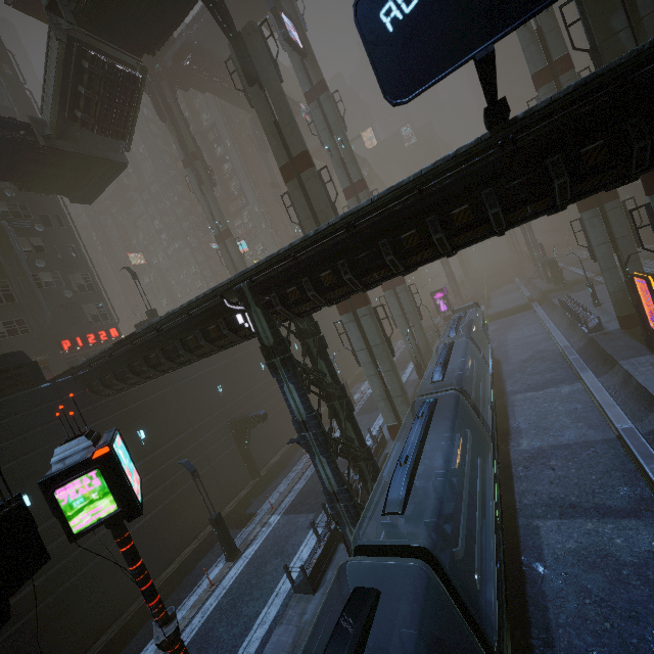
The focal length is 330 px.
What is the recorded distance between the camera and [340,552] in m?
14.2

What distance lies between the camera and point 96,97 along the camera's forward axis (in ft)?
63.8

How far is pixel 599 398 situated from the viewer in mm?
17984

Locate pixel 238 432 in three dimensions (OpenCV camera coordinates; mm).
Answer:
(-6555, 7843, 24250)

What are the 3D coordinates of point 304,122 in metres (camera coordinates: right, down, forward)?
(-4.03, -35.87, 57.25)

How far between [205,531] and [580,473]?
2074 centimetres

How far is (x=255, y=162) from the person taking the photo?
6103 cm

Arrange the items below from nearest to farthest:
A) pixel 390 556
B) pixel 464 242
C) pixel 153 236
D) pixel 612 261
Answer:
pixel 390 556, pixel 464 242, pixel 612 261, pixel 153 236

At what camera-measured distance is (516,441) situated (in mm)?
18422

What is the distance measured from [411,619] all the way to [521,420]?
16745 millimetres

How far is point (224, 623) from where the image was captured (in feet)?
42.9

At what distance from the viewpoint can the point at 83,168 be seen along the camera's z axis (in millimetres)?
23891

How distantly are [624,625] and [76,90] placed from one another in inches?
1329

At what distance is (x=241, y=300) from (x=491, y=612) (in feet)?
36.6

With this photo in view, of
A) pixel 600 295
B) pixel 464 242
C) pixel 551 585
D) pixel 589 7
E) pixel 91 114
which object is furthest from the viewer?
pixel 600 295

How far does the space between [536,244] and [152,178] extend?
7089 centimetres

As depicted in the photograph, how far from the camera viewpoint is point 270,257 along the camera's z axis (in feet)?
30.9

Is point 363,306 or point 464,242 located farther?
point 363,306

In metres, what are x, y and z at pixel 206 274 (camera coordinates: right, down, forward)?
(-23.78, -10.42, 64.75)

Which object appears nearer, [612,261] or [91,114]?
[91,114]

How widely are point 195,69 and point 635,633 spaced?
172 feet

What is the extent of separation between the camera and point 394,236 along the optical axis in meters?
9.29

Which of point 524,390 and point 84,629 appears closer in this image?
point 84,629
